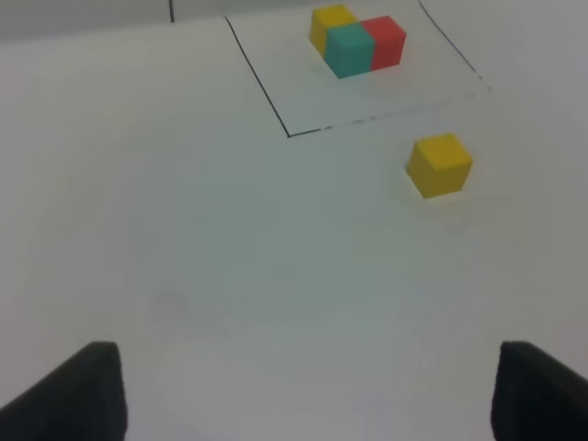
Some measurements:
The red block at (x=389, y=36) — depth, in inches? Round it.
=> About 24 inches.
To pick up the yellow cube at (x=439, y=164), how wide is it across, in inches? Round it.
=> About 2 inches.
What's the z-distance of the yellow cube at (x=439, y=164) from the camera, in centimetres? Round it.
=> About 49 centimetres.
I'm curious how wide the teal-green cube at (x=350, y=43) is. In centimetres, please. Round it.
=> About 5 centimetres.
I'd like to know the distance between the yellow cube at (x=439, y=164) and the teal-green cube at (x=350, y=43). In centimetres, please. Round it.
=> About 19 centimetres.
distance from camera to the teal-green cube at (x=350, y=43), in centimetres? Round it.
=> About 60 centimetres.
